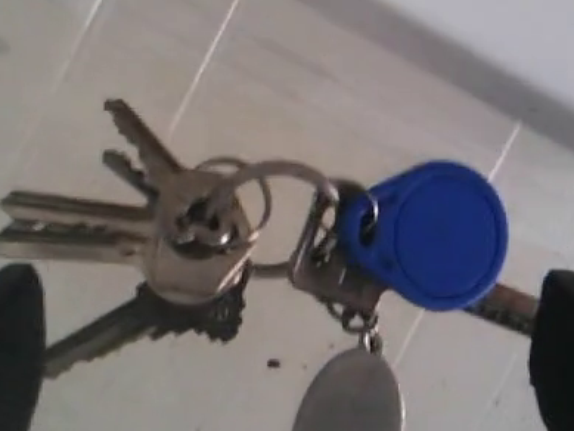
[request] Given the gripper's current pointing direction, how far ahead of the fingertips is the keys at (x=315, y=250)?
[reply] 0.03 metres
